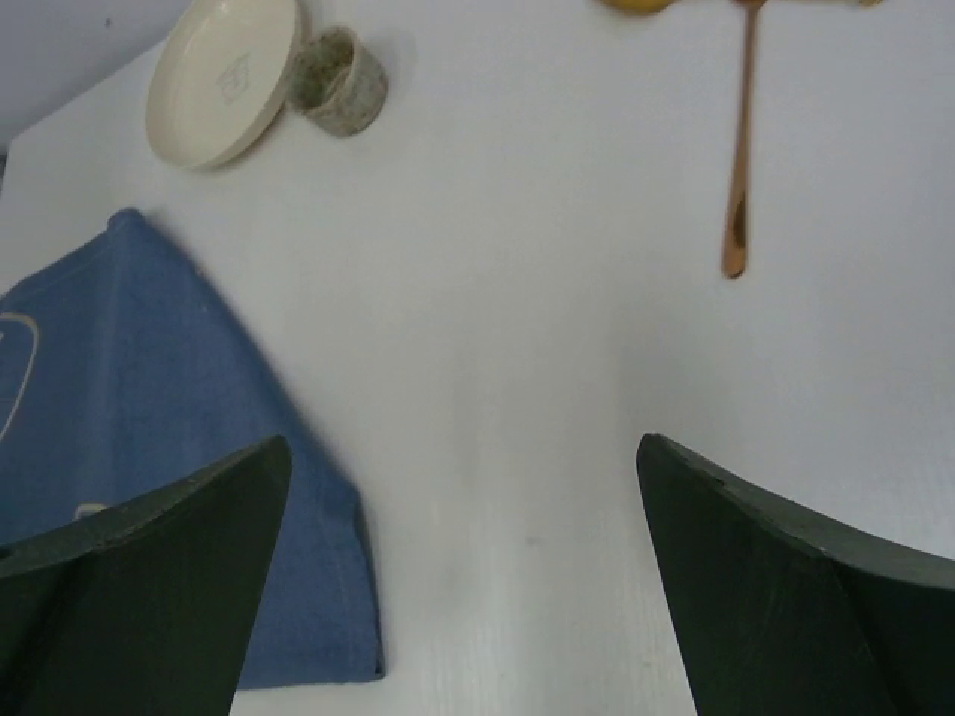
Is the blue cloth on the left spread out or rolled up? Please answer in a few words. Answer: Spread out
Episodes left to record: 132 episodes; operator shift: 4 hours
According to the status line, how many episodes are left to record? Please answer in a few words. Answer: 132 episodes
Estimate how much forward motion is left before the fingertips draw level with the spot near (739,151). Tell me briefly. Answer: Approx. 197 mm.
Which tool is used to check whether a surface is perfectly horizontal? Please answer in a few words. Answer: A spirit level
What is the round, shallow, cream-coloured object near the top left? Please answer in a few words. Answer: A plate or shallow dish
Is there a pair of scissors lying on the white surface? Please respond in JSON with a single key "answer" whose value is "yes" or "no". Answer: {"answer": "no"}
